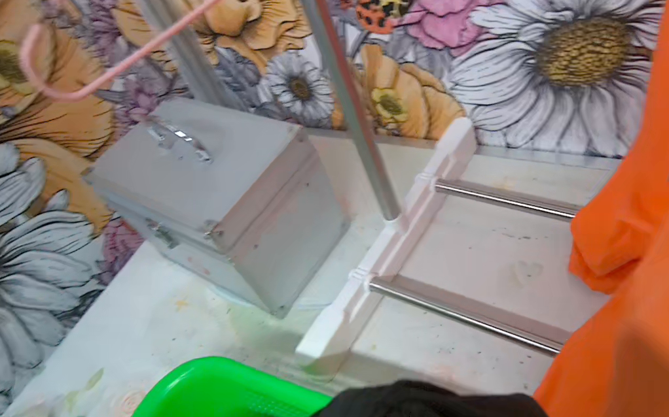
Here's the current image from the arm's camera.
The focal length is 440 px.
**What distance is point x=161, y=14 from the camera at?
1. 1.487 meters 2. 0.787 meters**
2.

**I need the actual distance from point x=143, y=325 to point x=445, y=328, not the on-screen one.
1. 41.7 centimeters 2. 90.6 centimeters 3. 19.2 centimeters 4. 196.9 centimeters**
1.

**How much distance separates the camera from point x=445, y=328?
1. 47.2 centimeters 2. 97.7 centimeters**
1.

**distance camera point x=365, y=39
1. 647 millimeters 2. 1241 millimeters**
1.

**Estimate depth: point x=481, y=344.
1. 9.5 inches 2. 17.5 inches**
2.

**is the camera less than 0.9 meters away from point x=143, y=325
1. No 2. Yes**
2.

